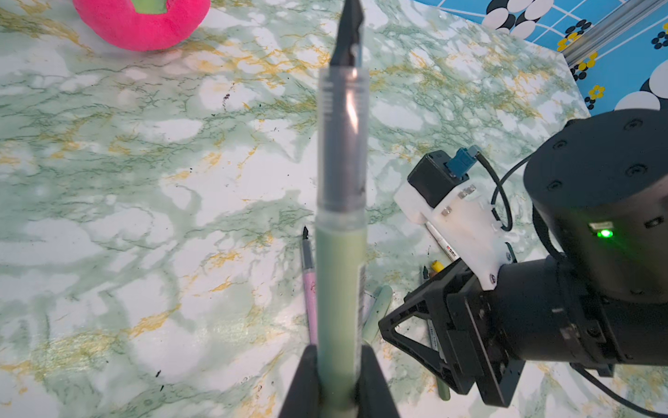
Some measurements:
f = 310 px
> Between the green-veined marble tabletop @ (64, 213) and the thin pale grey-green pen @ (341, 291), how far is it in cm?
28 centimeters
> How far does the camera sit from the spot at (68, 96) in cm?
27 centimeters
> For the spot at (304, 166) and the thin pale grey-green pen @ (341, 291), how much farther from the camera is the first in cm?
28 centimeters
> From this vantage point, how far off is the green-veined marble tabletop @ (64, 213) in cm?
25 centimeters
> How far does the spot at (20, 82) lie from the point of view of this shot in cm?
26 centimeters
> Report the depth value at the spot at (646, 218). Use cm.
11 centimeters
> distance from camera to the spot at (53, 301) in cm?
23 centimeters
